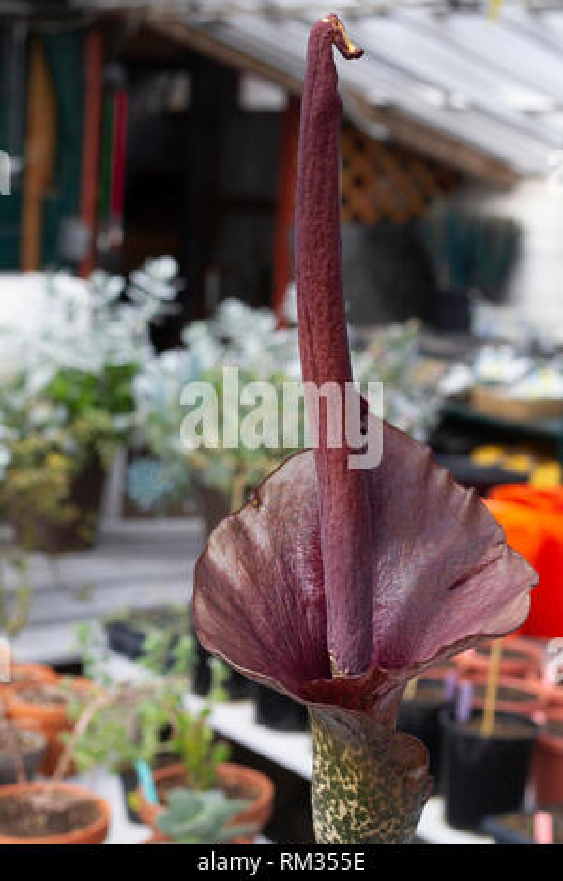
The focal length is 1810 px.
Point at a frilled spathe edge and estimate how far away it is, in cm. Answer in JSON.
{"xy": [408, 582], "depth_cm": 108.5}
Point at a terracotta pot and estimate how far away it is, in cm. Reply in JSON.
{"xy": [224, 782], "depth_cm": 211.2}
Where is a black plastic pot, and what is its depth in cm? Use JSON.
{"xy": [483, 769], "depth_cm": 197.0}
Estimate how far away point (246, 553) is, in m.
1.086
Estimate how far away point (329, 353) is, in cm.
101.7
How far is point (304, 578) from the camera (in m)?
1.089
